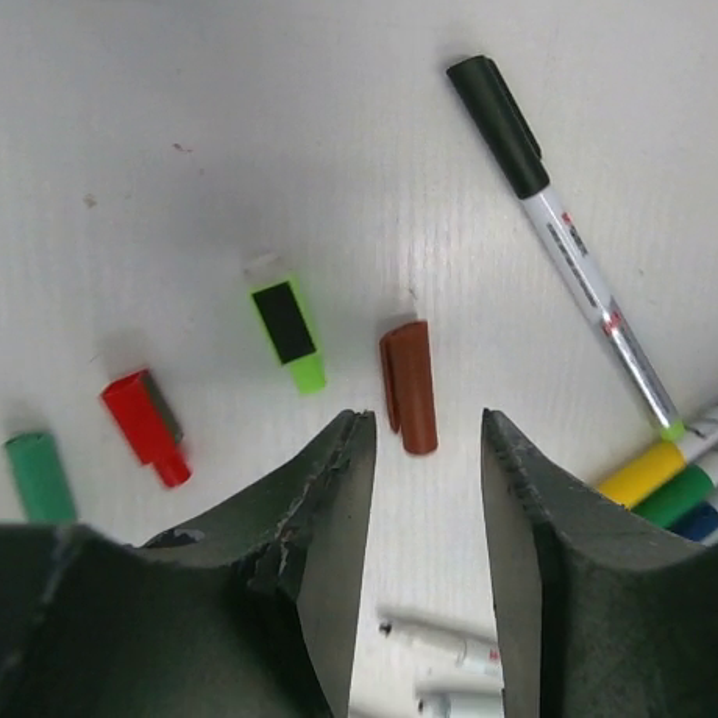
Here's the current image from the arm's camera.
Does the extended centerline of the gripper come within 2 centimetres of the black cap at pixel x=478, y=81? Write 1 for yes and 0 for no. 0
How long is a straight line from the fingertips to the brown cap at pixel x=405, y=351? Report lengths in cm. A rough figure will do. About 4 centimetres.
The green cap at pixel x=41, y=483 is to the right of the end effector, true? Write 1 for yes and 0 for no. 0
Is the red cap at pixel x=135, y=401 on the gripper's right or left side? Left.
How far forward of the tool tip is the black cap at pixel x=478, y=81, along the tool axis? Report lengths in cm. A rough figure will do. About 8 centimetres.
What's the z-distance of the green cap at pixel x=41, y=483 from the camera? Report lengths in cm. A rough figure will do. About 17 centimetres.
